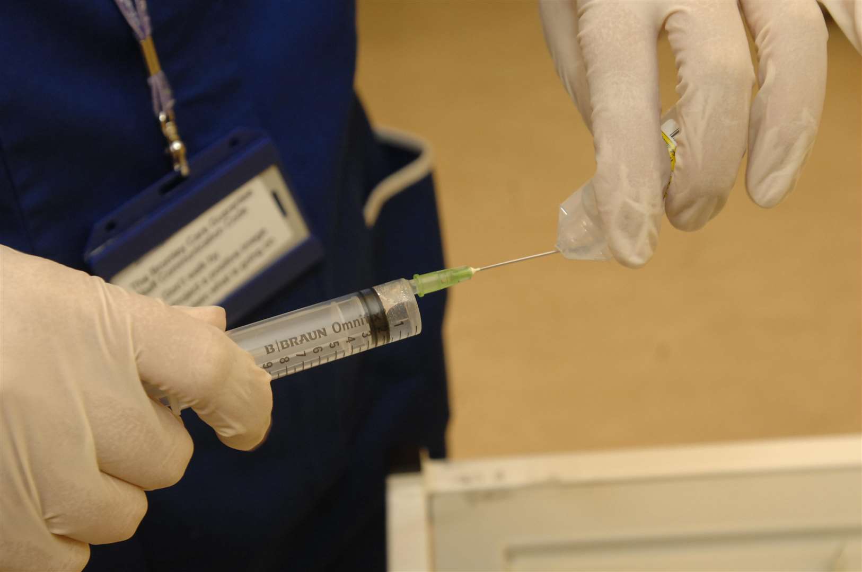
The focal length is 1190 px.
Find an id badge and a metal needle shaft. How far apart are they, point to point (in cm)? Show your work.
Id badge: at (210, 231), depth: about 41.9 cm
Metal needle shaft: at (517, 260), depth: about 40.9 cm
Offset in the image plane: about 10.8 cm
Depth offset = 41.9 - 40.9 = 1.0 cm
Total distance = sqrt(offset in the image plane^2 + depth offset^2) = sqrt(10.8^2 + 1.0^2) = 10.8 cm
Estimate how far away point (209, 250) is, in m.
0.419
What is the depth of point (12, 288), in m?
0.338
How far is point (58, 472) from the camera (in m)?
0.343
